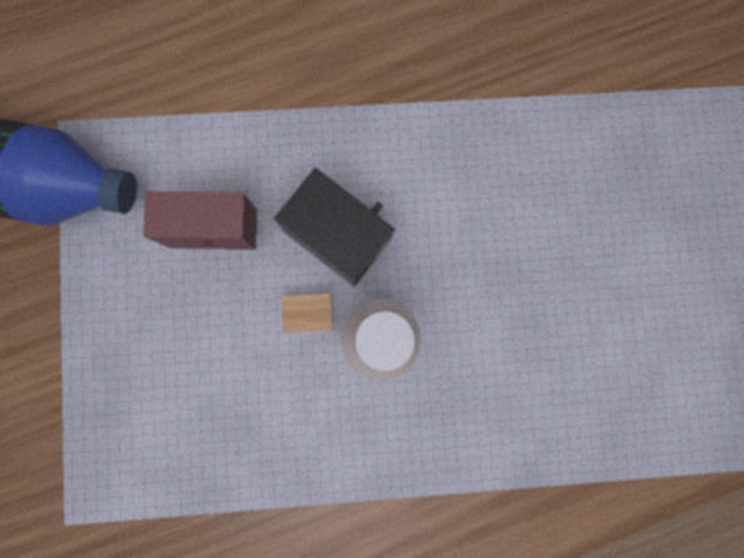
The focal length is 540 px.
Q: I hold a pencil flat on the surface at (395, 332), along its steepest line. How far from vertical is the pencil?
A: approximately 90°
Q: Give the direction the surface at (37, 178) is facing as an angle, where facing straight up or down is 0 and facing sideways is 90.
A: approximately 34°
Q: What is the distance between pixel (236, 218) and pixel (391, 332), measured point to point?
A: approximately 0.15 m
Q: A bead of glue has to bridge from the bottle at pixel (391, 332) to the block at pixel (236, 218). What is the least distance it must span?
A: approximately 0.09 m
